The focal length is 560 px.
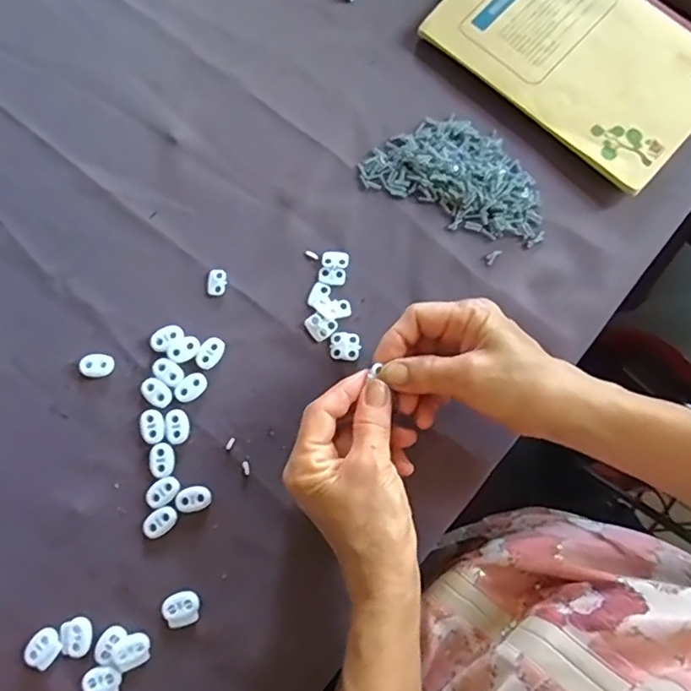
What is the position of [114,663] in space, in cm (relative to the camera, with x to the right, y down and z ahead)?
(-14.1, 19.5, 34.4)

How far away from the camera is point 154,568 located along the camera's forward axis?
0.360m

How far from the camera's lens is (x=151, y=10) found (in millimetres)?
456

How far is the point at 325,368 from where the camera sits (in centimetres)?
38.5

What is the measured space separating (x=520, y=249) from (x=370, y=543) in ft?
0.781

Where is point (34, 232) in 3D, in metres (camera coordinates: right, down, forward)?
(-0.230, -0.083, 0.416)

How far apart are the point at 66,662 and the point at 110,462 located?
0.122 metres

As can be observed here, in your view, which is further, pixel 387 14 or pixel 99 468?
pixel 387 14

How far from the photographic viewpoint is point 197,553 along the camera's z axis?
1.192ft

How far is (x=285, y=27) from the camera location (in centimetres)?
45.4

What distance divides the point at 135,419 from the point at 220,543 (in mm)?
101

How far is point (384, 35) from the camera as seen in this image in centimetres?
45.0

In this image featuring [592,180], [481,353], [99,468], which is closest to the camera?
[481,353]

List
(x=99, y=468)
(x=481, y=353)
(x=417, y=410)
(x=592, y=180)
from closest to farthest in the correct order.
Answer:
(x=481, y=353), (x=417, y=410), (x=99, y=468), (x=592, y=180)

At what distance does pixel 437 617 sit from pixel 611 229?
0.291m

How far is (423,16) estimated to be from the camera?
1.489ft

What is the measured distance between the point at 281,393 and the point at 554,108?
292mm

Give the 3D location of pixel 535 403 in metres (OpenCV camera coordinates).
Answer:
(0.104, 0.032, 0.307)

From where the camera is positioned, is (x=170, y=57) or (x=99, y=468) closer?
(x=99, y=468)

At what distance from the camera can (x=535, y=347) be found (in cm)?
31.6

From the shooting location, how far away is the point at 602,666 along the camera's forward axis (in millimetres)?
270

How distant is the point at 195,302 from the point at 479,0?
323mm

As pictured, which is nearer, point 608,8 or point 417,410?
point 417,410
